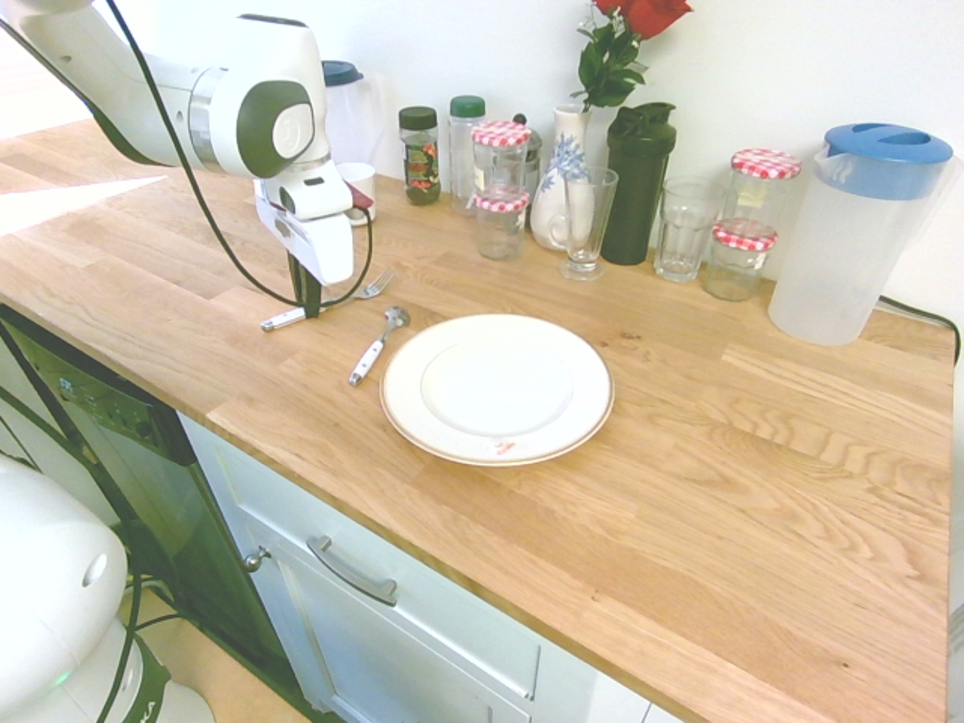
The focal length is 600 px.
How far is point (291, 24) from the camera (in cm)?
55.9
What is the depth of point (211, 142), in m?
0.521
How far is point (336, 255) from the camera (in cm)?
65.1
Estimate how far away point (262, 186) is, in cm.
64.4
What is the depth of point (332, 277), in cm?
66.1
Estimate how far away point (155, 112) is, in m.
0.520
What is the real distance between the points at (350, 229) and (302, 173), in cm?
7.5
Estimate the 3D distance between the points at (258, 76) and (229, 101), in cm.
3.9
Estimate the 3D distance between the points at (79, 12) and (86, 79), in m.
0.136
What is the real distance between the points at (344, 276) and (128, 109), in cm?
24.8
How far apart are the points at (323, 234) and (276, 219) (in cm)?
12.3
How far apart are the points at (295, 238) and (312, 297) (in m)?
0.098
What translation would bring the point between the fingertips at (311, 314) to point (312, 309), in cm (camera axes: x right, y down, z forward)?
0.6, -0.5, -1.5
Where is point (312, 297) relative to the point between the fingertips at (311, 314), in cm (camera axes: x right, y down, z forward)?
1.1, -1.9, -3.0
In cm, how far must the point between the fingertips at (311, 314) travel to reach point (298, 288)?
4.4
